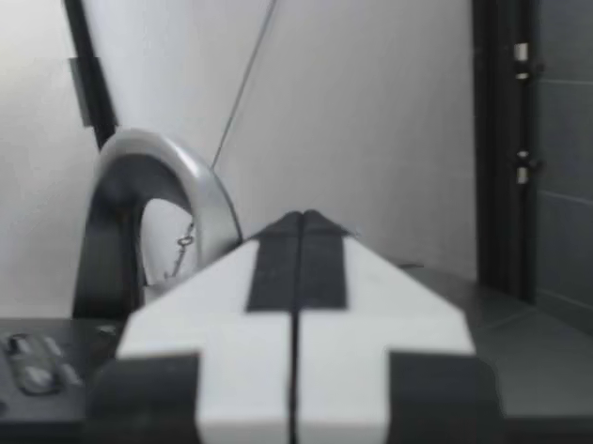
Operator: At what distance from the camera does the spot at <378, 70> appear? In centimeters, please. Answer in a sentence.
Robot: The camera is separated from the spot at <378, 70> by 34.9 centimeters.
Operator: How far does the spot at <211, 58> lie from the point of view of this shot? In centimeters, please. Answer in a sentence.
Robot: The camera is separated from the spot at <211, 58> by 49.3 centimeters.
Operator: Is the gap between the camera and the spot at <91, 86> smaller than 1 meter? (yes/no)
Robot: Yes
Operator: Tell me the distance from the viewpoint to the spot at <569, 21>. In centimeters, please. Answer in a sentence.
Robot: Measured from the camera, the spot at <569, 21> is 23.4 centimeters away.
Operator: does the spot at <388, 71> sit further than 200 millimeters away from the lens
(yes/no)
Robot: Yes
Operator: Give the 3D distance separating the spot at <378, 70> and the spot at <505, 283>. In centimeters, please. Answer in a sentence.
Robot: The estimated distance from the spot at <505, 283> to the spot at <378, 70> is 14.5 centimeters.
